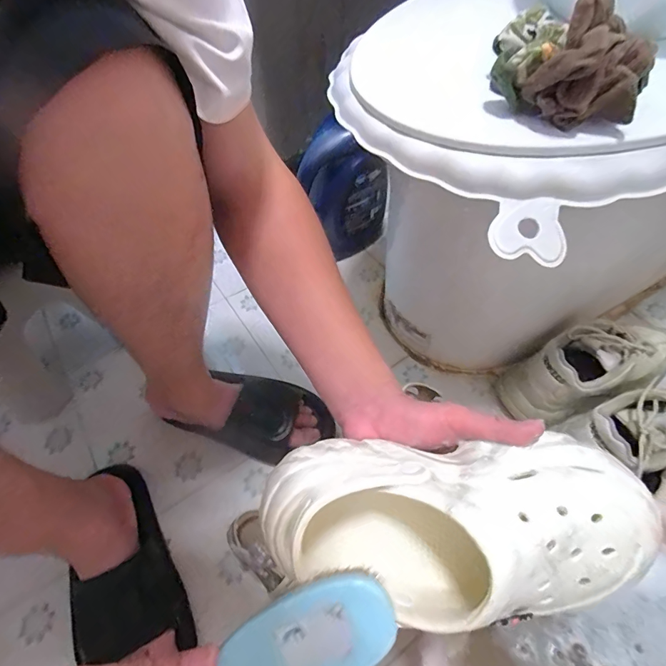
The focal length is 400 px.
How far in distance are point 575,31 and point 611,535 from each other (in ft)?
1.110

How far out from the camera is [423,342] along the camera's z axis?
2.145ft

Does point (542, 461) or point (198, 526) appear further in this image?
point (198, 526)

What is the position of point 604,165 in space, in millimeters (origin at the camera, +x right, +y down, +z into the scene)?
(206, -127, 311)

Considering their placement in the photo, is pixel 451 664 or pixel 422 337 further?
pixel 422 337

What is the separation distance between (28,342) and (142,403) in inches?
7.77

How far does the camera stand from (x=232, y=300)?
0.756 metres

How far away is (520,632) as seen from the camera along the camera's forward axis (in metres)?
0.396

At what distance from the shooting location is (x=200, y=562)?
512 millimetres

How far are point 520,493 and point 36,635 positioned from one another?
22.45 inches

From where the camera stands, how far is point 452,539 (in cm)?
28.4

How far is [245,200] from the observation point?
336 mm

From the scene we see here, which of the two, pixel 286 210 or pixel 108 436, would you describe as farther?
pixel 108 436

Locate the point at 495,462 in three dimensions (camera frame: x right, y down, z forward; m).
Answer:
(0.110, 0.088, 0.277)

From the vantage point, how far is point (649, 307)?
741 millimetres

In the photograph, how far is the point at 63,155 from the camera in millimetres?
196

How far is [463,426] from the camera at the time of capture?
12.31 inches

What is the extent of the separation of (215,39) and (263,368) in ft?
1.660

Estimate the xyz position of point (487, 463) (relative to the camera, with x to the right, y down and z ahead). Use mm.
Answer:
(104, 89, 276)

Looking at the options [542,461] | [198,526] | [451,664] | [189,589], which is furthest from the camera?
[198,526]

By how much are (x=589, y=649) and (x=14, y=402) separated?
76.0cm

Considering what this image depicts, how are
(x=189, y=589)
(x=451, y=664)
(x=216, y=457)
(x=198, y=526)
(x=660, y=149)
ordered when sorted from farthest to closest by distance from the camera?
(x=216, y=457), (x=198, y=526), (x=189, y=589), (x=451, y=664), (x=660, y=149)

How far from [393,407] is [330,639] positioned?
0.162 metres
